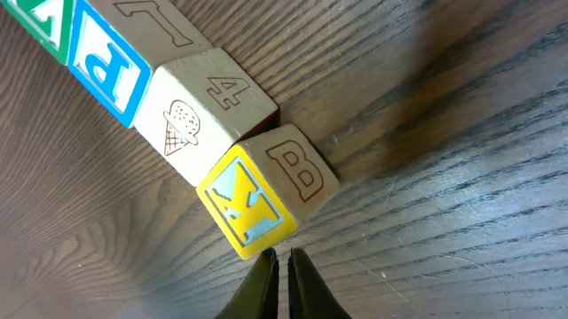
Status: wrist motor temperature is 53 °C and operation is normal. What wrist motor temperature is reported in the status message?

The reported wrist motor temperature is 53 °C.

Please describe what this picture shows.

The picture shows a row of wooden toy blocks with letters and pictures on a dark wooden surface, with the dark tips of a gripper at the bottom edge.

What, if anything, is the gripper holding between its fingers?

The gripper is not holding anything between its fingers.

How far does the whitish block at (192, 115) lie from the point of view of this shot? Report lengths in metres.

0.090

